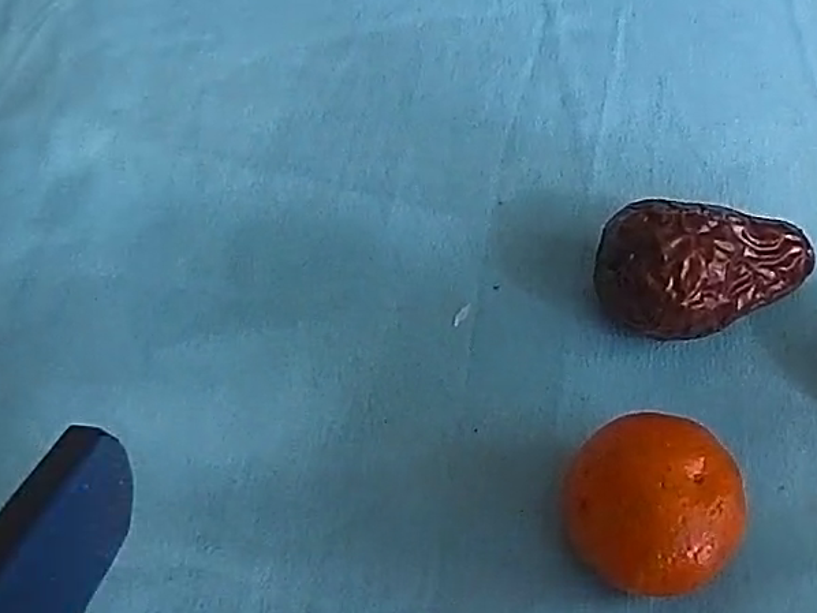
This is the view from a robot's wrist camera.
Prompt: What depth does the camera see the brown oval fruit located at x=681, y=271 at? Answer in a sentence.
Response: In this image, the depth of the brown oval fruit located at x=681, y=271 is roughly 176 millimeters.

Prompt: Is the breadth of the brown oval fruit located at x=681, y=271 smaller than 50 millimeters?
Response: yes

